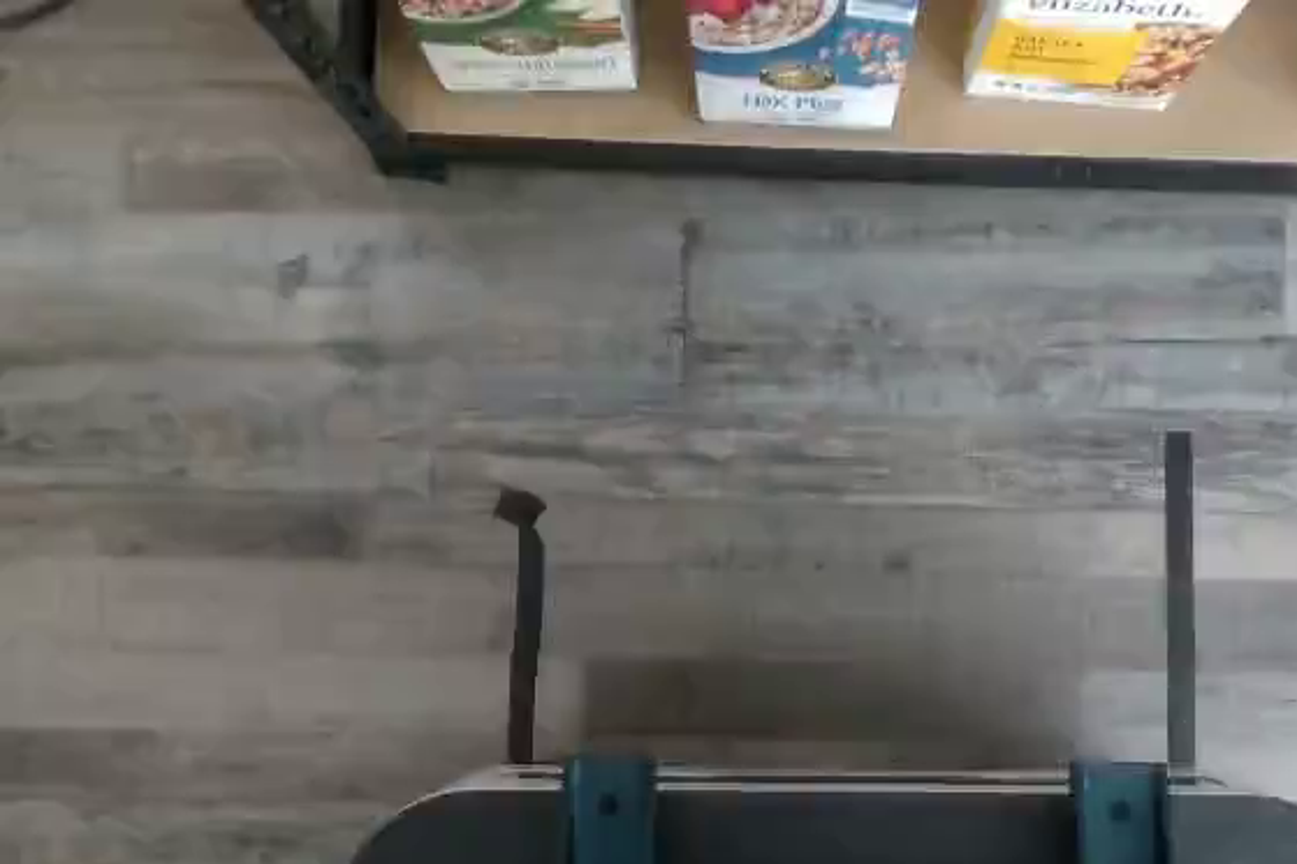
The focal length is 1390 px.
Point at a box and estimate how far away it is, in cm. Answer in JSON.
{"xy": [480, 45], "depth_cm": 84.1}
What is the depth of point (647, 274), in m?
0.999
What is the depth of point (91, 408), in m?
1.010
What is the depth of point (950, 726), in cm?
99.0
